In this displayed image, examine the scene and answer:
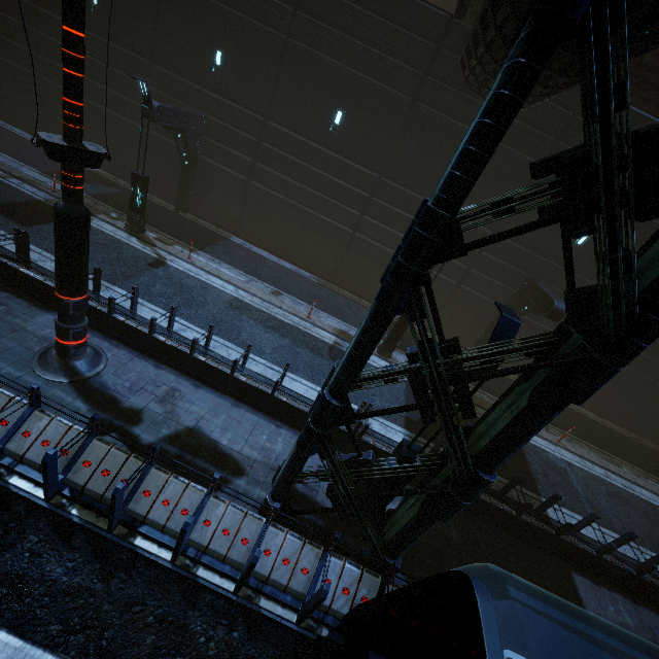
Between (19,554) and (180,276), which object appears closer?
(19,554)

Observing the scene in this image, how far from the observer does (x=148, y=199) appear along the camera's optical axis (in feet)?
58.0

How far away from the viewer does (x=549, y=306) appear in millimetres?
13219

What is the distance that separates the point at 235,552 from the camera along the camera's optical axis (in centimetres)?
584

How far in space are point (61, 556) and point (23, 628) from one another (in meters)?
0.95

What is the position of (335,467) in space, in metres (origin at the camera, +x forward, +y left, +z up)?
(5.82, -0.10, -2.44)

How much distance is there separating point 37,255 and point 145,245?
3.77 meters

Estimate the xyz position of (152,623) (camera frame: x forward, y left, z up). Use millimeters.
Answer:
(5516, 2956, -4921)

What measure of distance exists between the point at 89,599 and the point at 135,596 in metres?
0.71

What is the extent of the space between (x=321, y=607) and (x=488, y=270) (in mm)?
15258

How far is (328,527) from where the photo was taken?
7270 mm

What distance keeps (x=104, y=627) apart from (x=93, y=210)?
14.9 m

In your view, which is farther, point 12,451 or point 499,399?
point 12,451

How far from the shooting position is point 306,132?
1546 cm

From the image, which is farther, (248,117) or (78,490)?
(248,117)

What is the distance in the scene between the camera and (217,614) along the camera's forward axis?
18.5 feet

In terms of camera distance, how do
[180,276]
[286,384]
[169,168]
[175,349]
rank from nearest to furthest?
1. [175,349]
2. [286,384]
3. [180,276]
4. [169,168]

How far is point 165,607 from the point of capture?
18.4ft

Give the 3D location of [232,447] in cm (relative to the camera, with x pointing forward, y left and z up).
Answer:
(790, 233, -283)

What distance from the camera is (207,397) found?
8766mm

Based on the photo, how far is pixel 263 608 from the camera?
568 centimetres

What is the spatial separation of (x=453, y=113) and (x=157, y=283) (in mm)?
13733

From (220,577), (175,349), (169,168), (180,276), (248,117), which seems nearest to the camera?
(220,577)
